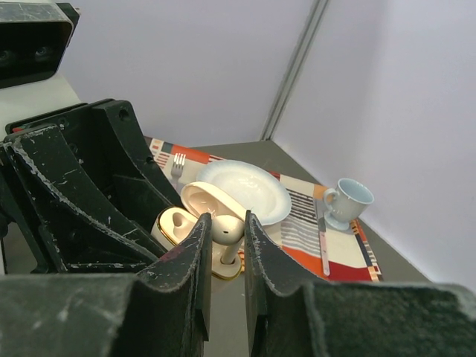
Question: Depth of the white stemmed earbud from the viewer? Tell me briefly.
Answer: Roughly 13.9 centimetres from the viewpoint.

